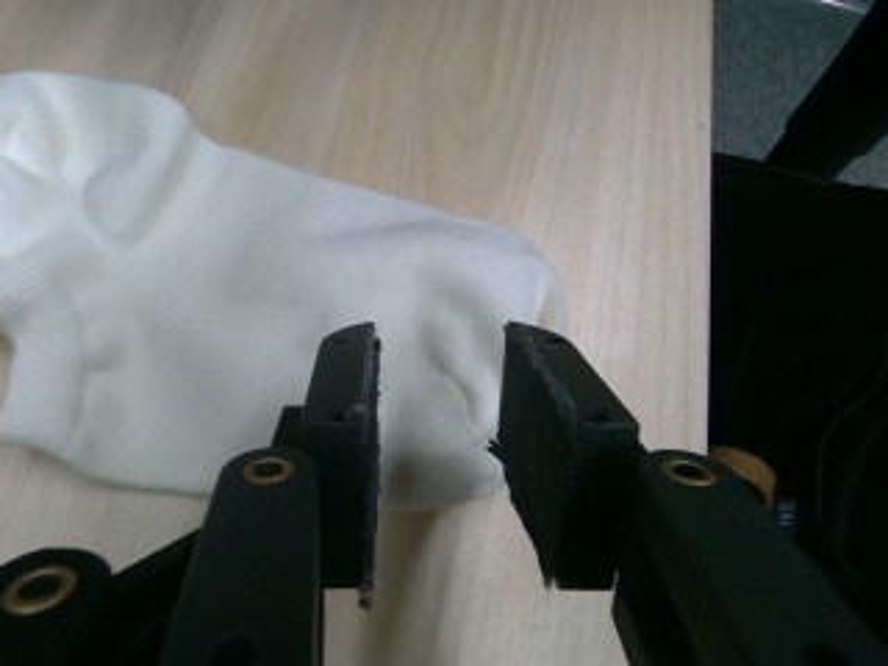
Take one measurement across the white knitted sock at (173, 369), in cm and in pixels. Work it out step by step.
True size: about 8.4 cm
Edge pixels: (128, 485), (257, 160)
Apparent size = sqrt((257 - 128)^2 + (485 - 160)^2) = 350 px
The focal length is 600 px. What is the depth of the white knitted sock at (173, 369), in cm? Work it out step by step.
Depth = focal length * true size / apparent size = 600 * 8.4 / 350 = 14.4 cm
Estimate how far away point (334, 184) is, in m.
0.154
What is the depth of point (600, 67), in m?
0.178
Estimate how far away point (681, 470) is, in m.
0.071
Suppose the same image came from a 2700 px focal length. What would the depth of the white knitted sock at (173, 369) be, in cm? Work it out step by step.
Depth = focal length * true size / apparent size = 2700 * 8.4 / 350 = 64.8 cm
